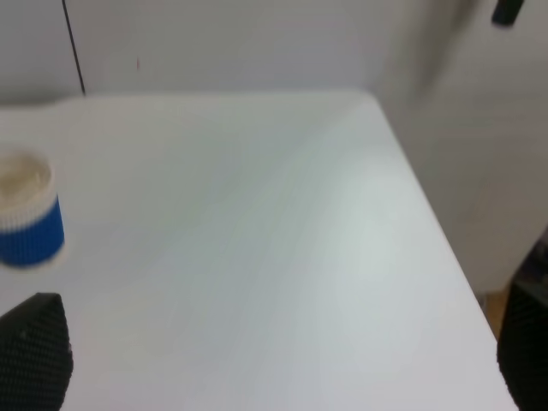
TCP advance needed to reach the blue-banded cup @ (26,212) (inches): 11.2
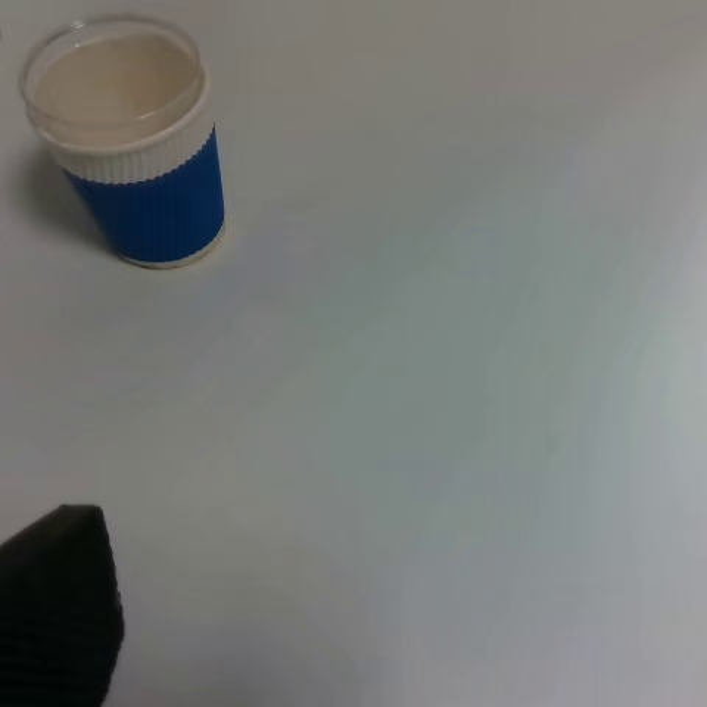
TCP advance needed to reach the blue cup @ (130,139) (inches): 10.6
